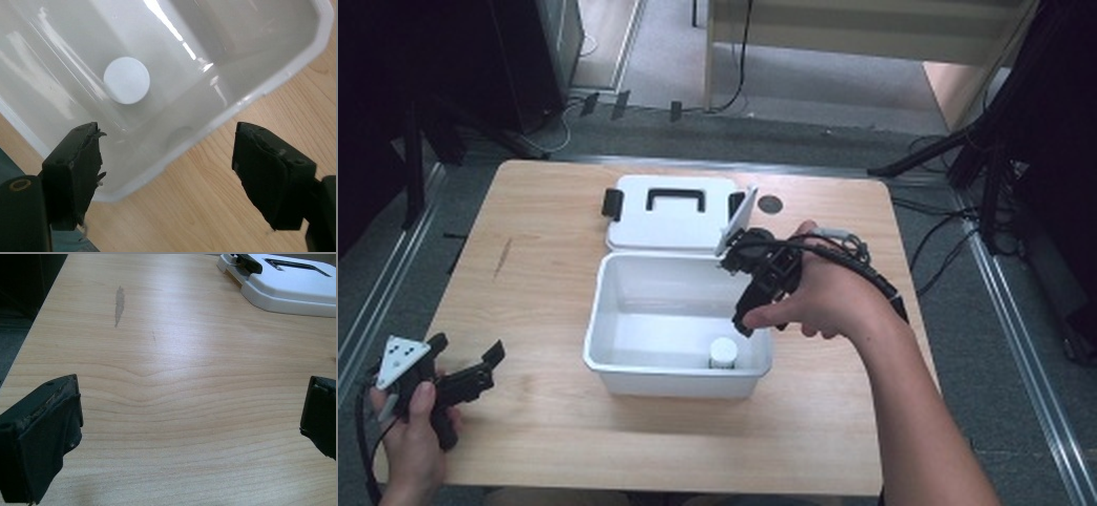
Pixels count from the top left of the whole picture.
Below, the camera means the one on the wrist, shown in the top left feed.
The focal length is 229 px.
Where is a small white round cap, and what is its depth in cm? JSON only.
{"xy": [127, 80], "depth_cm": 19.7}
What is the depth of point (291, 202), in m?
0.070
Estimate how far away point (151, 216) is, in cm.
29.1
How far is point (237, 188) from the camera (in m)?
0.281
